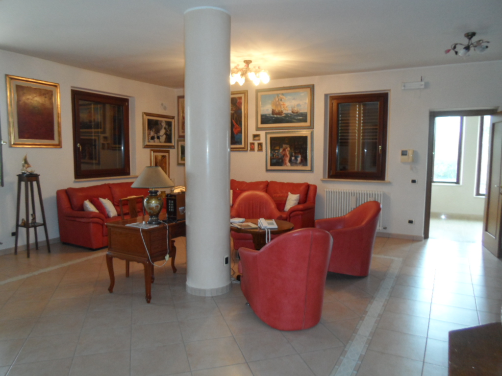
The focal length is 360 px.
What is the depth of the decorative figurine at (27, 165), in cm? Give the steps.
Endpoints: (25, 154), (33, 172)
Actual size ~ 28.7 cm
Size in pixels = sqrt((33 - 25)**2 + (172 - 154)**2) = 20 px
Distance from the camera = focal length * actual size / size in pixels = 360 * 28.7 / 20 = 516.6 cm
